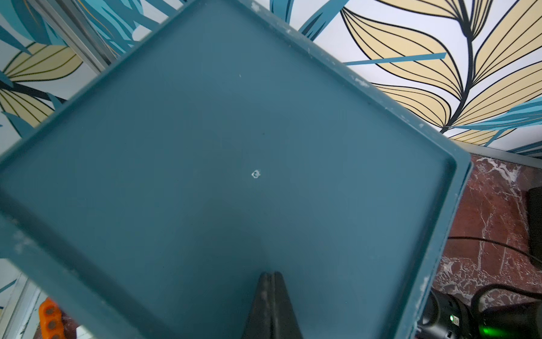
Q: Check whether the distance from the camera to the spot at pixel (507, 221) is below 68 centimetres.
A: Yes
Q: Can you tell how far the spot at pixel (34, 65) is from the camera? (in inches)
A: Around 10.8 inches
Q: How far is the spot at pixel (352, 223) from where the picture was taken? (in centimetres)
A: Around 11.2 centimetres
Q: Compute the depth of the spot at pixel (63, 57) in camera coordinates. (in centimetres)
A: Around 31.1 centimetres
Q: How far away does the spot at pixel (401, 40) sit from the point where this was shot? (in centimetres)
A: Around 26.0 centimetres
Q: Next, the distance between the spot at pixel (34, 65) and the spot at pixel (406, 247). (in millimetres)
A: Around 464 millimetres
